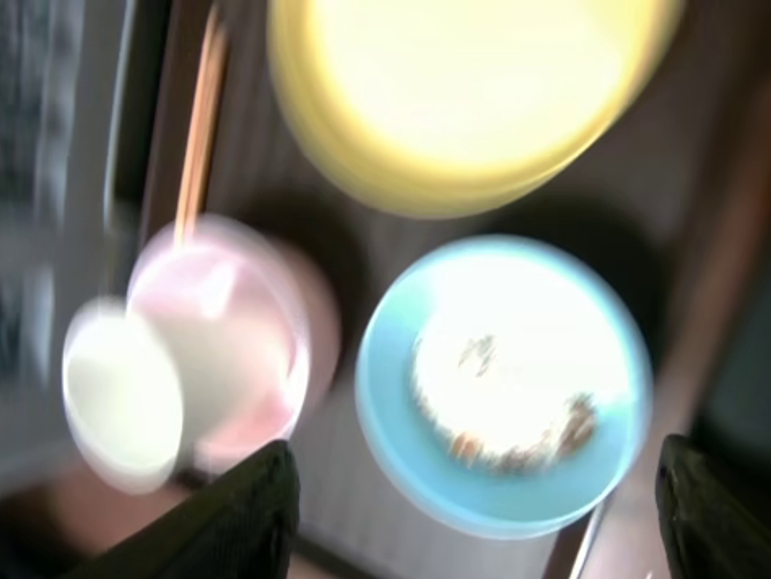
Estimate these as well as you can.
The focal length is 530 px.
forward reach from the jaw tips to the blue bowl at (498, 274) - 15.4 cm.
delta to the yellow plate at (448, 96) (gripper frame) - Left by 1.0 cm, then up by 5.1 cm, then forward by 19.4 cm.
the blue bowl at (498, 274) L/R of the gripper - Right.
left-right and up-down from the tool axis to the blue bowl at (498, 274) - Right by 1.4 cm, then down by 2.3 cm.
